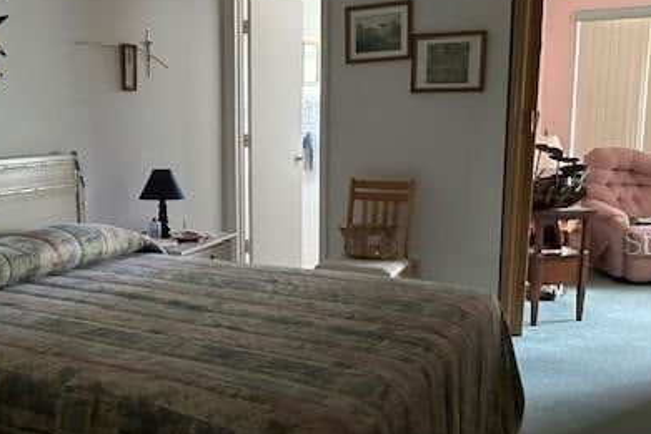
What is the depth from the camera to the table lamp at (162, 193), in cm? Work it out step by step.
Opposite edges: (154, 168), (167, 238)
True span parallel to the image plane ≈ 38.4 cm
Span in pixels = √((167 - 154)² + (238 - 168)²) = 71 px
Focal length ≈ 770 px
Distance = focal length × true span / span in pixels = 770 × 38.4 / 71 = 416.5 cm
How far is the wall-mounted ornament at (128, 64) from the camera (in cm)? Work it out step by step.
Opposite edges: (127, 43), (130, 92)
True span parallel to the image plane ≈ 27.3 cm
Span in pixels = √((130 - 127)² + (92 - 43)²) = 49 px
Distance = focal length × true span / span in pixels = 770 × 27.3 / 49 = 429.0 cm
